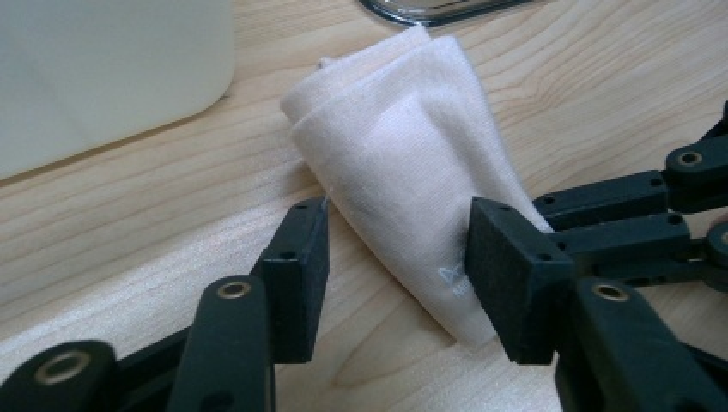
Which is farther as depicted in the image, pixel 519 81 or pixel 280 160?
pixel 519 81

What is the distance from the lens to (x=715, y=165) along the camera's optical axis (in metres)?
0.104

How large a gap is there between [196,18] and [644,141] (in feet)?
0.640

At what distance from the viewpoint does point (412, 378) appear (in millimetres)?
106

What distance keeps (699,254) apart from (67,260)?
6.81 inches

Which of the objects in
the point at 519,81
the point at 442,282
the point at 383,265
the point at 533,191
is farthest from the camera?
the point at 519,81

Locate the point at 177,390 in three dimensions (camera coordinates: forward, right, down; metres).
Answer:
(0.047, -0.023, 0.023)

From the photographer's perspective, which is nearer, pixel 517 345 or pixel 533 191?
pixel 517 345

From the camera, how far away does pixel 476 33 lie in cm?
18.9

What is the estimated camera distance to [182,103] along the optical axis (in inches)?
4.76

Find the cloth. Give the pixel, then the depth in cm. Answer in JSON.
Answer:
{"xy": [404, 155], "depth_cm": 10.7}

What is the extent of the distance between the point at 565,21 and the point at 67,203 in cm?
25.1

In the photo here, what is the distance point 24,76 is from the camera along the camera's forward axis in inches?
3.38

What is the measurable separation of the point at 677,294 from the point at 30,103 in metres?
0.214

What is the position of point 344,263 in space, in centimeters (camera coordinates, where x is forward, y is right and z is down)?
(11.8, -0.6, 1.8)

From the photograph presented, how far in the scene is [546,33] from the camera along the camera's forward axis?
0.202 metres

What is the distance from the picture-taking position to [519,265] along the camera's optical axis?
6.9 cm

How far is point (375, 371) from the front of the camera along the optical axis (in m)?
0.105
